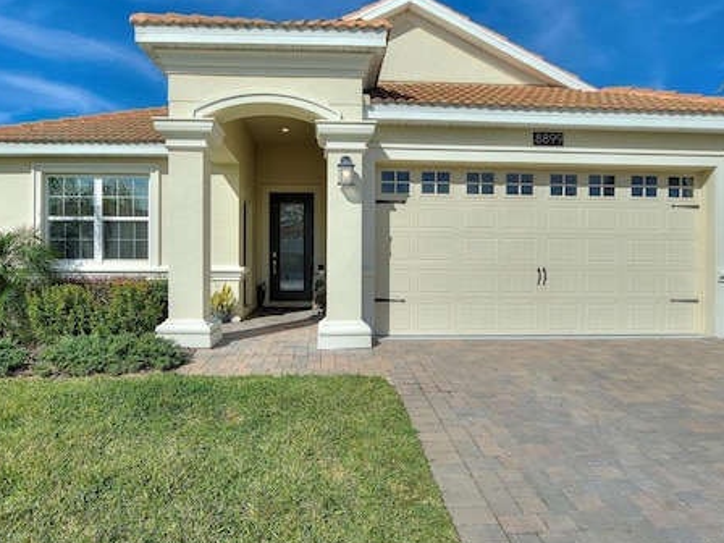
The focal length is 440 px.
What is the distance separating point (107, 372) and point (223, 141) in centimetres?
420

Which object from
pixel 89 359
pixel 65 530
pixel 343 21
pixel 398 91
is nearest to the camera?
pixel 65 530

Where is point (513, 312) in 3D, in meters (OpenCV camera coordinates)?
(2.68, 0.72, 8.08)

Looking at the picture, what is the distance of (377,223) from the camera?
25.2 ft

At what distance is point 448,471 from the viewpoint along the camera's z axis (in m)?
3.38

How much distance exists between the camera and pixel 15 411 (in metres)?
4.22

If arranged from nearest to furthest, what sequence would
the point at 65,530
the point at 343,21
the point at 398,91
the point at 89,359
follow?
the point at 65,530 < the point at 89,359 < the point at 343,21 < the point at 398,91

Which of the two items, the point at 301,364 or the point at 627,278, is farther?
the point at 627,278

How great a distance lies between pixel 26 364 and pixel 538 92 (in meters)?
10.2

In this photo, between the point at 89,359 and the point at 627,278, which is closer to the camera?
the point at 89,359

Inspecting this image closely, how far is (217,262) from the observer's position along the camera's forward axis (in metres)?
9.43

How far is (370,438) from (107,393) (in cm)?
293

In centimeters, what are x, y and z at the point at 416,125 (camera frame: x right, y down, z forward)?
(89, -246, 742)

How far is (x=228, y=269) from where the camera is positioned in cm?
933

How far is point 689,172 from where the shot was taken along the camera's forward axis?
829 centimetres

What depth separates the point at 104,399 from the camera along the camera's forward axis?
450 cm

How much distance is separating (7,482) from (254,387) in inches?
93.0

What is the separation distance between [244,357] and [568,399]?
4193 mm

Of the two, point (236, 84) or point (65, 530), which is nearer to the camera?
point (65, 530)

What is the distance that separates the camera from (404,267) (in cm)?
780

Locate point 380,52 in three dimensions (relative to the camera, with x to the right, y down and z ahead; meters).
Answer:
(0.28, -3.44, 6.89)

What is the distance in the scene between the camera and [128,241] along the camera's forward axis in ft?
29.7

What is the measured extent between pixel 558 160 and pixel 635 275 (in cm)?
257
